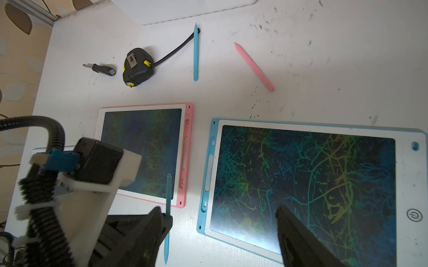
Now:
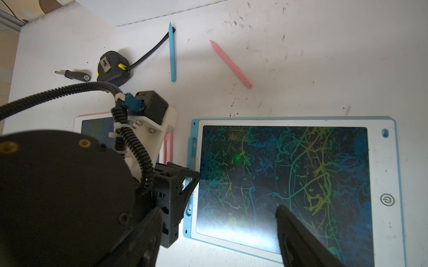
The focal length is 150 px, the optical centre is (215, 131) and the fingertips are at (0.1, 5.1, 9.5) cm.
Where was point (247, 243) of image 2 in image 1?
[262, 246]
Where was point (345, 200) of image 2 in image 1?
[368, 211]
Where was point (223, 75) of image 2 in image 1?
[245, 77]
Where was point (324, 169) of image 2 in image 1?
[346, 178]
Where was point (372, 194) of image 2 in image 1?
[397, 208]
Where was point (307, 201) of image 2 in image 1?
[326, 209]
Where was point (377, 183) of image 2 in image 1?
[404, 196]
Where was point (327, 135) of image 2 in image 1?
[351, 144]
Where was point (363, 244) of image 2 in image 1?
[385, 259]
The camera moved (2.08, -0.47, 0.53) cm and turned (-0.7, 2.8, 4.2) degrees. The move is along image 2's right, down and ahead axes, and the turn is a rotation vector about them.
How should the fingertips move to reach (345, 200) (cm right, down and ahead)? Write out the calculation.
Match in image 1: (368, 211)
Lens distortion: small
Corrected for the turn = (368, 211) rotated by (0.7, -2.8, -4.2) degrees = (358, 194)
Parallax in x = 358 - 345 = 13 px
Pixels from centre = 358 - 215 = 143 px
Depth = (focal length · move right - pixels from centre · move ahead) / parallax = (150 · 2.08 - 143 · 0.53) / 13 = (312 - 75.79) / 13 = 236.21 / 13 = 18.2 cm
Right of the camera ≈ 15.8 cm
Down from the camera ≈ 7.9 cm
Offset = (right, down, depth) - fingertips = (15.8, 7.9, 18.2) - (0.1, 5.1, 9.5) = (15.7, 2.8, 8.7) cm
If I closed now, would that point be between the fingertips? no
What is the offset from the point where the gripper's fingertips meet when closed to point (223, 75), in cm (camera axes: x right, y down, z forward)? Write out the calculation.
Match in image 1: (245, 77)
Lens distortion: small, but non-square pixels can throw off triangulation
Depth by eye ≈ 26.5 cm
Right of the camera ≈ 1.3 cm
Down from the camera ≈ -9.2 cm
Offset = (right, down, depth) - fingertips = (1.3, -9.2, 26.5) - (0.1, 5.1, 9.5) = (1.2, -14.3, 17.0) cm
If I closed now, would that point be between the fingertips? no
